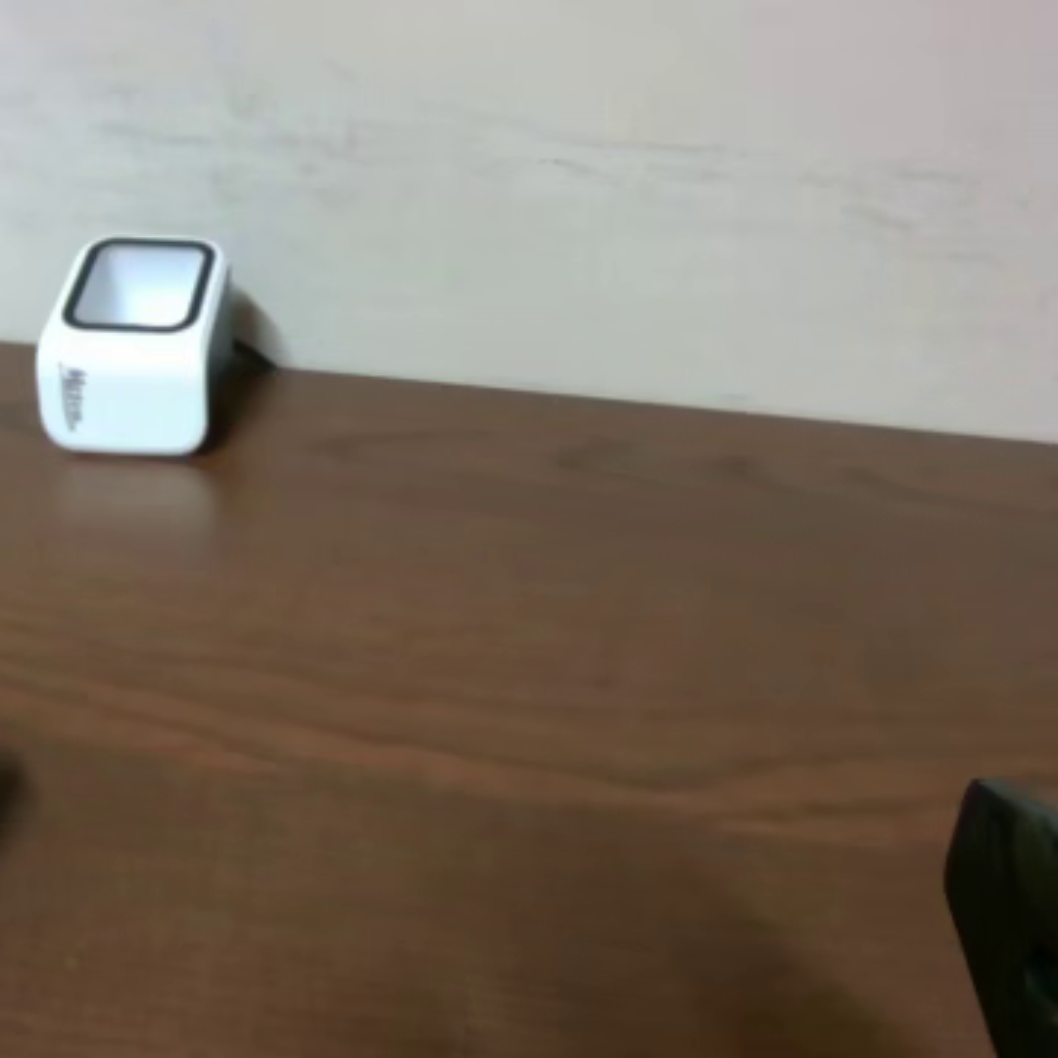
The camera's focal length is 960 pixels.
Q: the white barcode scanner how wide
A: 0.094 meters.
